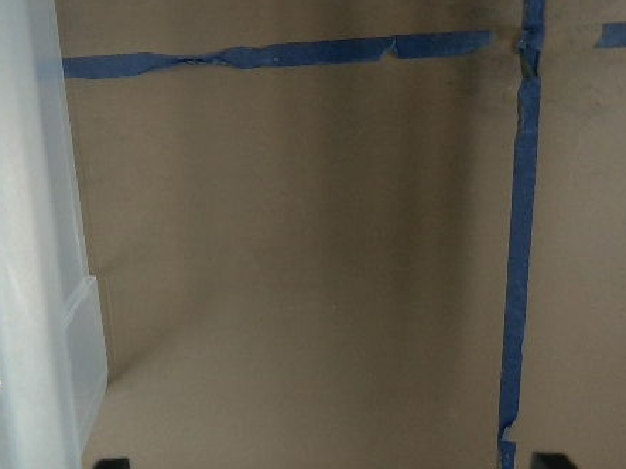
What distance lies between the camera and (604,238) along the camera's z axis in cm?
31.7

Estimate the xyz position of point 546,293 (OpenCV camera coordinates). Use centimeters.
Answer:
(11.3, 2.9, 32.7)

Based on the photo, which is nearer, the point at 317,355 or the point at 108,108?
the point at 108,108

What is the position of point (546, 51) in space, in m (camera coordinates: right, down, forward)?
(0.100, -0.079, 0.289)

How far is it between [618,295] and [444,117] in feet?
0.408

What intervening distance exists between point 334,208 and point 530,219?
0.302 ft

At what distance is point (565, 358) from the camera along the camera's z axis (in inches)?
13.32

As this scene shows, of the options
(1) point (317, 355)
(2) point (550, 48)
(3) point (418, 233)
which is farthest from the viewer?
(1) point (317, 355)

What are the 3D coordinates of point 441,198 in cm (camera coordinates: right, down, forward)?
(6.0, -1.7, 31.1)

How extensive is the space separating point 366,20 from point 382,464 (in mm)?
231

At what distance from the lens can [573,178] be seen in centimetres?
30.8

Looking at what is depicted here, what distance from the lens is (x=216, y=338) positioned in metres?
0.336

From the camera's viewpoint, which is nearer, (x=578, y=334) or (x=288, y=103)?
(x=288, y=103)

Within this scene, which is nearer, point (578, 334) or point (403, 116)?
point (403, 116)

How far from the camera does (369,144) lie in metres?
0.303

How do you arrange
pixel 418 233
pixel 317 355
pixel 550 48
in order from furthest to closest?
pixel 317 355, pixel 418 233, pixel 550 48

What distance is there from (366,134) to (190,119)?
0.081 meters

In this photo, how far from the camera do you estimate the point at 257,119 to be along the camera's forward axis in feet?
0.981

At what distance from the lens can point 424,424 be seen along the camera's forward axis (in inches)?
13.86

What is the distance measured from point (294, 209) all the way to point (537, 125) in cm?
11.6

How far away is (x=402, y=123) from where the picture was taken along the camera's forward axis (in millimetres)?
299

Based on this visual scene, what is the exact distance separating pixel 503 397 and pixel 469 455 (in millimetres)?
39

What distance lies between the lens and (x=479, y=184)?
1.013 ft
